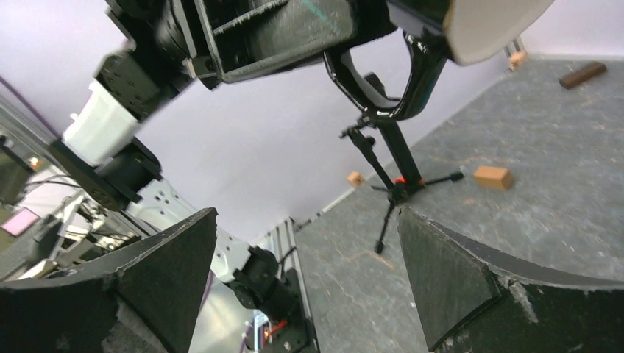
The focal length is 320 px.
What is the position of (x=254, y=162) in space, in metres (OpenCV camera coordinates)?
(-0.139, -0.037, 0.799)

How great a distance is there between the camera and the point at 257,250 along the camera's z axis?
1.796 feet

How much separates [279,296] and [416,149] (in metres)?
0.449

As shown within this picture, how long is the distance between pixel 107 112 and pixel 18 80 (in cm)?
54.9

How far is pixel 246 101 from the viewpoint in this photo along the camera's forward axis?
0.739m

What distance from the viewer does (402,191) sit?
61.8cm

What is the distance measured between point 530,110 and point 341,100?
392 mm

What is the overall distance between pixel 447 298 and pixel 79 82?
83.8 cm

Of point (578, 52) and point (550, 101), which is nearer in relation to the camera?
point (550, 101)

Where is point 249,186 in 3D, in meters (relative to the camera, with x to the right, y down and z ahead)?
(-0.158, 0.023, 0.821)

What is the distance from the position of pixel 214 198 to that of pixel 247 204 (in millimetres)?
86

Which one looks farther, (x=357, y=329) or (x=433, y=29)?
(x=357, y=329)

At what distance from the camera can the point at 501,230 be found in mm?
453

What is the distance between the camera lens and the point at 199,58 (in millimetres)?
169

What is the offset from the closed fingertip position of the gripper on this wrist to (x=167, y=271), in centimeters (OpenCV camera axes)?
(-4.2, 1.2, -5.3)

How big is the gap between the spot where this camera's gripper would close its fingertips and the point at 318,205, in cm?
73.1

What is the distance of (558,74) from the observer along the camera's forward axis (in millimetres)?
631

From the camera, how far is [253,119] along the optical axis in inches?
29.84

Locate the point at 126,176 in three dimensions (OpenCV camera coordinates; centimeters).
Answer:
(-26.3, -0.2, 45.0)

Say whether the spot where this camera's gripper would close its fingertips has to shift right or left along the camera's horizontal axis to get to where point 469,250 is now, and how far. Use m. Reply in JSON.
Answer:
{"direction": "right", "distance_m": 0.047}

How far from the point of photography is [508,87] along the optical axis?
707mm

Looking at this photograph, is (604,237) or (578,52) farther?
(578,52)

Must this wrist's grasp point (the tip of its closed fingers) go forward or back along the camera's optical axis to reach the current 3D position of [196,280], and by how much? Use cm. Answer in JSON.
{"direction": "back", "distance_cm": 2.9}

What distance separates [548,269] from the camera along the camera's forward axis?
0.076 m

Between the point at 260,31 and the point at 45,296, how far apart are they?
13.2 cm

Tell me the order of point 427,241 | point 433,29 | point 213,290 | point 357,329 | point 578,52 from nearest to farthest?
point 433,29
point 427,241
point 357,329
point 578,52
point 213,290

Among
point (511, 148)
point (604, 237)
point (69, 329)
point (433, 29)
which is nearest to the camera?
point (69, 329)
